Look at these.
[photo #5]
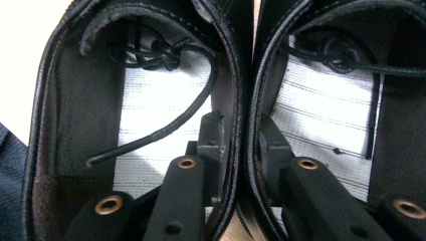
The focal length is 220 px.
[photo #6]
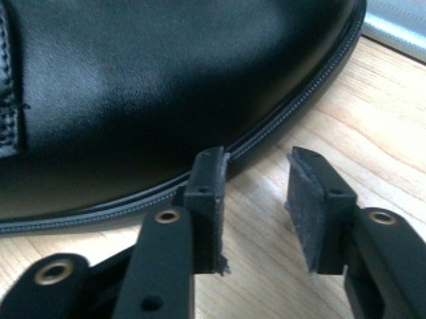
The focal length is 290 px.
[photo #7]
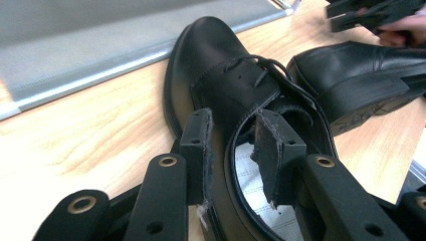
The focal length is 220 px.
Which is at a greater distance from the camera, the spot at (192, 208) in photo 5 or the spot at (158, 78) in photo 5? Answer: the spot at (158, 78) in photo 5
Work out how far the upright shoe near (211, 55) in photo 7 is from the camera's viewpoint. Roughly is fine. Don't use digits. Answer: eight inches
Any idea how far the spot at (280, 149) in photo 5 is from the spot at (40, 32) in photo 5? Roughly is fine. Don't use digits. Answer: nine inches
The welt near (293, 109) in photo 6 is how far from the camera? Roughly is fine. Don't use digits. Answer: four inches
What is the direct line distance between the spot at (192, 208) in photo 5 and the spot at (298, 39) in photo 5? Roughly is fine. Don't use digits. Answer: six inches
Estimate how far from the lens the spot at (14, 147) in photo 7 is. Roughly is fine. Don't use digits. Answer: seven inches
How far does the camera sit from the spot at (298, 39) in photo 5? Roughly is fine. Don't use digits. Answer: six inches
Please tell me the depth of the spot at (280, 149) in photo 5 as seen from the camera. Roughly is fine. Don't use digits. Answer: three inches
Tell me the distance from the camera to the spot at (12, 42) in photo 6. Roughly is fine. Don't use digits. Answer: three inches
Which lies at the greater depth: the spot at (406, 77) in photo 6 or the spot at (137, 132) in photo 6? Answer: the spot at (406, 77) in photo 6
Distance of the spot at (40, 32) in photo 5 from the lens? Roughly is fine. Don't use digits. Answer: seven inches
